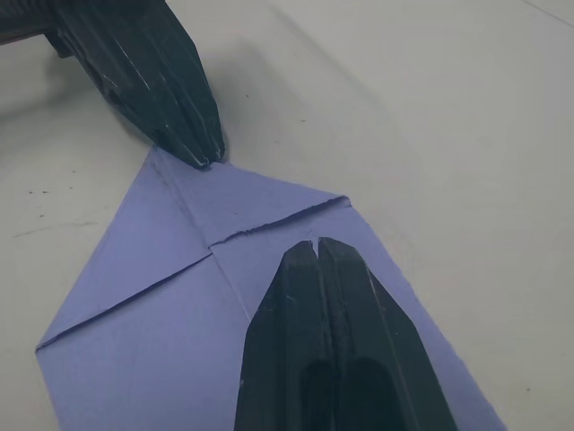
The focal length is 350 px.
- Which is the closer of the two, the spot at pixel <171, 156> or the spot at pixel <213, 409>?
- The spot at pixel <213, 409>, I think.
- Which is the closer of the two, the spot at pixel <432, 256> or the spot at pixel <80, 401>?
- The spot at pixel <80, 401>, I think.
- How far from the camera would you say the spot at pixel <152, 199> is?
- 115 mm, roughly.
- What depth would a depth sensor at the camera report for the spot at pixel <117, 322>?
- Estimated at 93 mm.
